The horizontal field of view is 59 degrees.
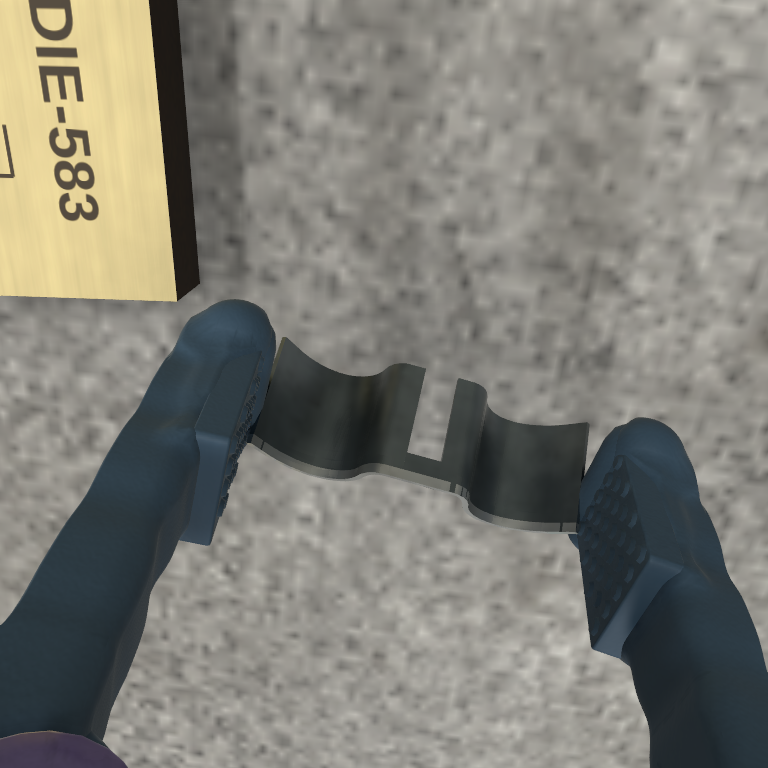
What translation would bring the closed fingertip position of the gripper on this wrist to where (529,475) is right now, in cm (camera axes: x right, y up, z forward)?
(2.2, -1.1, 0.9)

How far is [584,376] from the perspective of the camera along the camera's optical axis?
17.9 centimetres

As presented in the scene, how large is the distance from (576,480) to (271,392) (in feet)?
0.211

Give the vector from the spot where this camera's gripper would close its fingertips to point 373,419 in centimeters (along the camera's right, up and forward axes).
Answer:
(-1.1, 0.1, 0.1)

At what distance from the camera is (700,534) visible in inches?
4.36

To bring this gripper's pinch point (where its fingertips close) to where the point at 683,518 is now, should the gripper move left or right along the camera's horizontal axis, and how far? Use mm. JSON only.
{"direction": "right", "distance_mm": 41}

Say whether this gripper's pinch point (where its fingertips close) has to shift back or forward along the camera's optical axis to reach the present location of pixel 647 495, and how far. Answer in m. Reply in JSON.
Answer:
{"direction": "back", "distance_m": 0.021}

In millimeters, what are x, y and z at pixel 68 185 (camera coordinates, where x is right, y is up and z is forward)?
(-70, 44, 149)

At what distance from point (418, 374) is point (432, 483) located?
23 millimetres

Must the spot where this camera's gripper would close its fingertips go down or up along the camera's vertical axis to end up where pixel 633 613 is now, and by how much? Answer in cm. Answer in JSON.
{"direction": "down", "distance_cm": 2.7}

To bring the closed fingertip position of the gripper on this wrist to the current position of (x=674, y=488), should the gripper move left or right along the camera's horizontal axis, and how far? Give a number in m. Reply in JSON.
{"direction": "right", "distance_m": 0.042}

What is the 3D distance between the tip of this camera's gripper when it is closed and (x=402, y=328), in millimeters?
47

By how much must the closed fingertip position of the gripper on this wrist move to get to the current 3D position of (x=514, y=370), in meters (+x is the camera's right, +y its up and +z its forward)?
(0.026, 0.012, 0.044)

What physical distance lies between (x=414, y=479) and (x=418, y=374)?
2.2cm

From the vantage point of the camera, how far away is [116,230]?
152 millimetres

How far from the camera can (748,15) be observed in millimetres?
147

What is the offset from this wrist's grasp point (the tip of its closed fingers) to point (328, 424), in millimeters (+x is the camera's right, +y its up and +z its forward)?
(-21, 0, 8)

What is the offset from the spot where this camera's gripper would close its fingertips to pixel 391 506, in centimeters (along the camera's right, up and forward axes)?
(-0.7, -2.7, 6.2)

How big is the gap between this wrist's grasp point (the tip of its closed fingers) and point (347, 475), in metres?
0.019

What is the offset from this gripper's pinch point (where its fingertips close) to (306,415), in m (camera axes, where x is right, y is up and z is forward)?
(-0.025, 0.002, 0.006)
